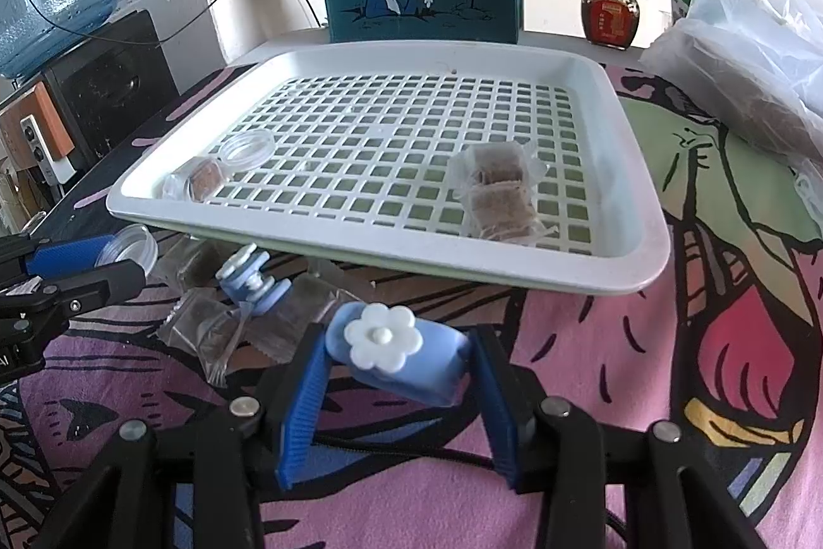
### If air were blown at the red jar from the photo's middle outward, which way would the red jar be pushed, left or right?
right

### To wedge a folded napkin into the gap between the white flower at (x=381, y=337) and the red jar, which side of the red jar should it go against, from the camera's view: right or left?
left

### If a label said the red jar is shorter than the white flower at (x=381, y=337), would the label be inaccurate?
yes

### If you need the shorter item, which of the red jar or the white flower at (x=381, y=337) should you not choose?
the red jar

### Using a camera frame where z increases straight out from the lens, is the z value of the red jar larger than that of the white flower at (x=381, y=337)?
yes

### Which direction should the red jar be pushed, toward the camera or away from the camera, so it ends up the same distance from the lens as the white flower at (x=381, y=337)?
toward the camera

